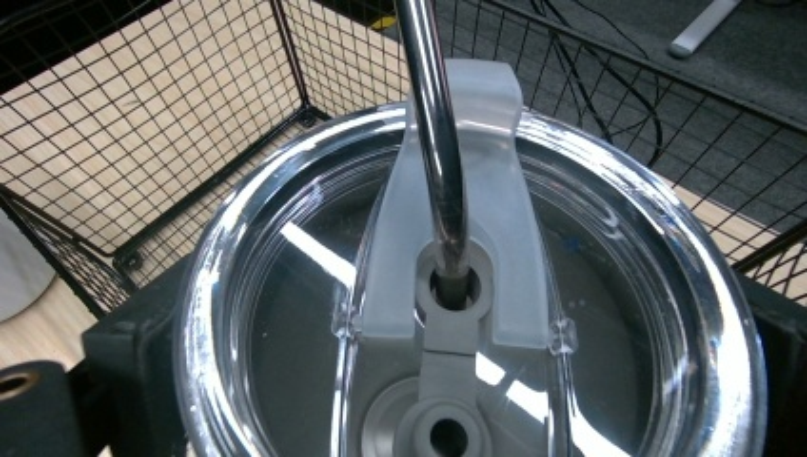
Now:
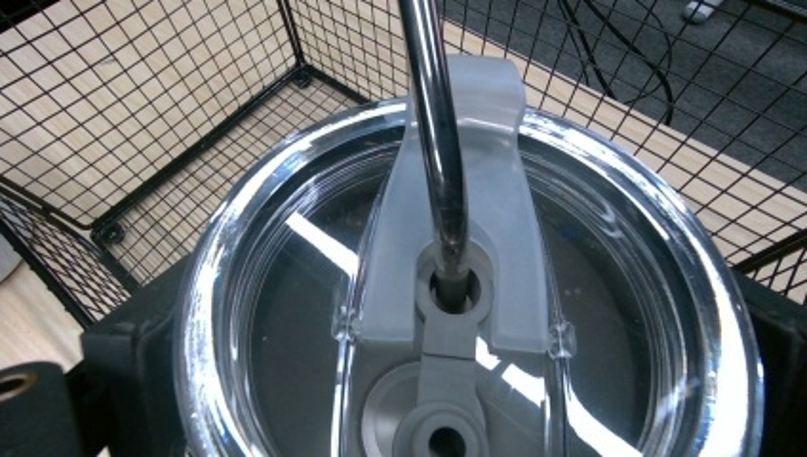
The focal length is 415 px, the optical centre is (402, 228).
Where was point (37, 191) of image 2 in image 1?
[62, 219]
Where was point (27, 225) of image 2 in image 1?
[63, 253]
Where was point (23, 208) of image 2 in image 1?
[57, 238]
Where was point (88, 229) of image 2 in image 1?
[110, 257]
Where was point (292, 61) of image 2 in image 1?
[298, 102]
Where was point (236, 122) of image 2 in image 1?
[246, 159]
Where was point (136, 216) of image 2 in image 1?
[153, 244]
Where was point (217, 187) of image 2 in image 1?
hidden
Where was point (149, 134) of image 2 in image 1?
[166, 168]
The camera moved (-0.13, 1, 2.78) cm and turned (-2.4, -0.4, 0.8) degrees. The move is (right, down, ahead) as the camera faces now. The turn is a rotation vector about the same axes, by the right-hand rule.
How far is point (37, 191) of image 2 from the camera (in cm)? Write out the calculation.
In image 1: (62, 219)
Lens distortion: small
Corrected for the turn = (62, 219) rotated by (2.4, 0.4, -0.8) degrees = (66, 206)
Parallax in x = 66 - 37 = 29 px
Pixels from centre = 66 - 402 = -336 px
Depth = (focal length * move right - pixels from centre * move ahead) / parallax = (415 * (-0.13) - (-336) * 2.78) / 29 = (-53.95 - (-934.08)) / 29 = 880.13 / 29 = 30.3 cm
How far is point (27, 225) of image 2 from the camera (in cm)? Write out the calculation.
In image 1: (63, 253)
Lens distortion: small
Corrected for the turn = (63, 253) rotated by (2.4, 0.4, -0.8) degrees = (69, 240)
Parallax in x = 69 - 27 = 42 px
Pixels from centre = 69 - 402 = -333 px
Depth = (focal length * move right - pixels from centre * move ahead) / parallax = (415 * (-0.13) - (-333) * 2.78) / 42 = (-53.95 - (-925.74)) / 42 = 871.79 / 42 = 20.8 cm
